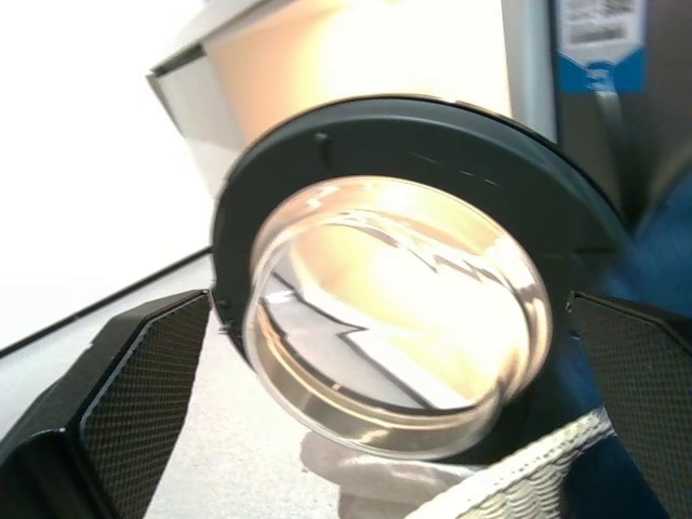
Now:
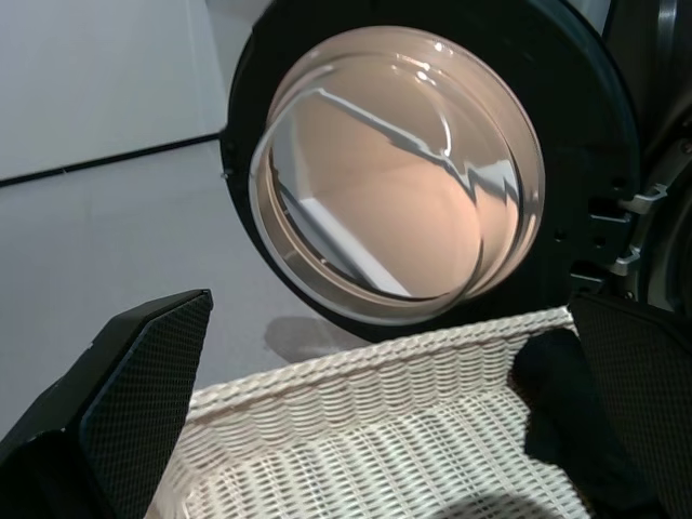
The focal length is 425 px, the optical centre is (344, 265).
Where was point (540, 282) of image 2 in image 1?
[569, 380]
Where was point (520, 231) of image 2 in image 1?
[534, 336]
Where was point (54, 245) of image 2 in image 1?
hidden
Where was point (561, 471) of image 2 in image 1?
out of view
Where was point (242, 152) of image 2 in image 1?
[236, 307]
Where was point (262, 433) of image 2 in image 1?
out of view
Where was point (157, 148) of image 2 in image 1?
[159, 273]
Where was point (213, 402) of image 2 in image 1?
out of view
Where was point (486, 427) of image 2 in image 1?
out of view
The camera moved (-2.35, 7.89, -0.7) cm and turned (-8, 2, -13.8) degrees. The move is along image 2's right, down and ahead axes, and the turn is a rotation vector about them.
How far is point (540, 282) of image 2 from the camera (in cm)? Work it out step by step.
Same point in image 1: (569, 380)
Lens distortion: small
With the camera's turn undone = (569, 380) rotated by (8, -2, 13.8) degrees = (518, 363)
Shift in y = 363 - 282 = 81 px
Pixels from centre = 363 - 265 = 98 px
Depth = (focal length · move down - pixels from centre · move ahead) / shift = (425 · 7.89 - 98 · (-0.7)) / 81 = (3353.25 - (-68.6)) / 81 = 3421.85 / 81 = 42.2 cm
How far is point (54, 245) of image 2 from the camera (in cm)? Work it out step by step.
Same point in image 1: hidden, so can't triangulate
Depth ≈ 125.3 cm
